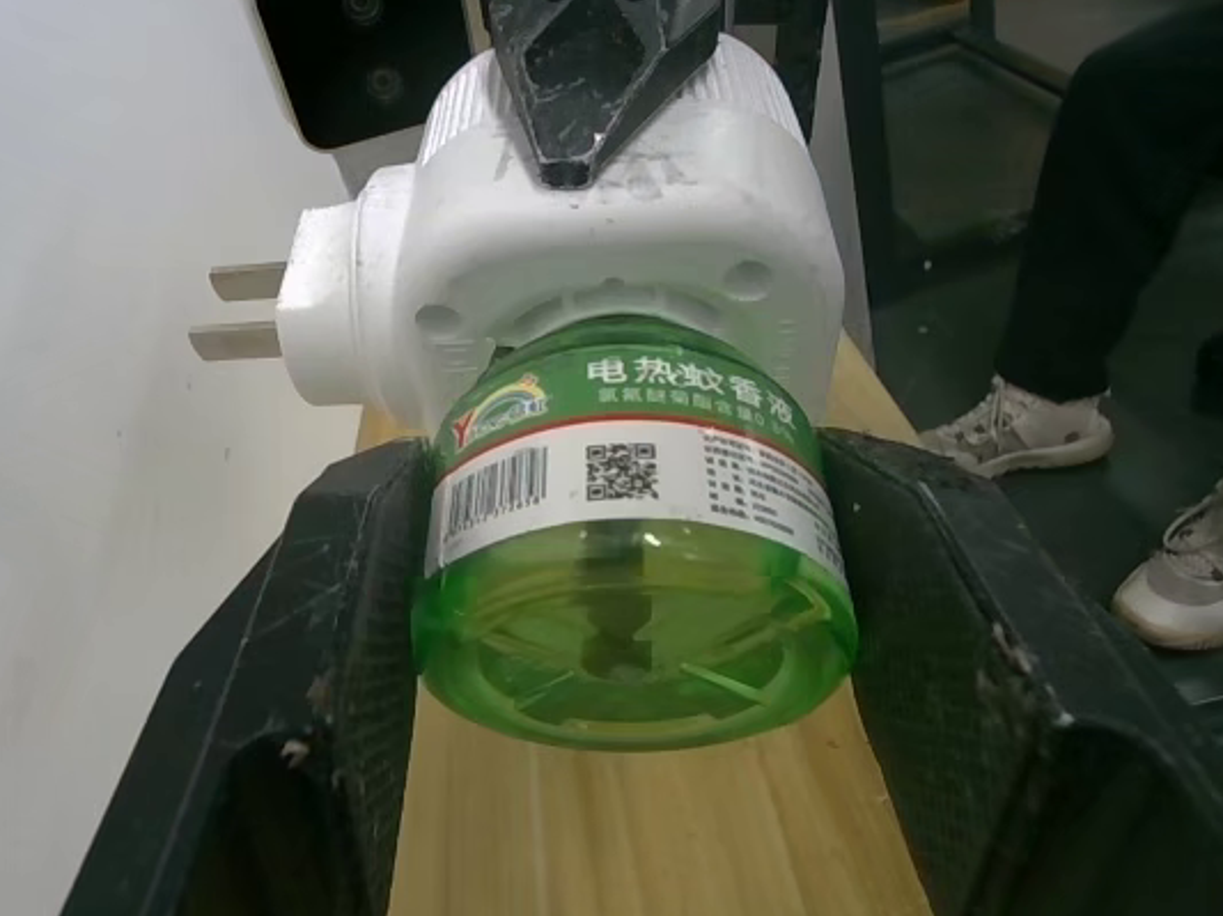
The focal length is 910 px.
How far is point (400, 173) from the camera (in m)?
0.122
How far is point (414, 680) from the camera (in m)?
0.080
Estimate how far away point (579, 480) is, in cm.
7.4
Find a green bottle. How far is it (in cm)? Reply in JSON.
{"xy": [634, 586], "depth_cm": 7.1}
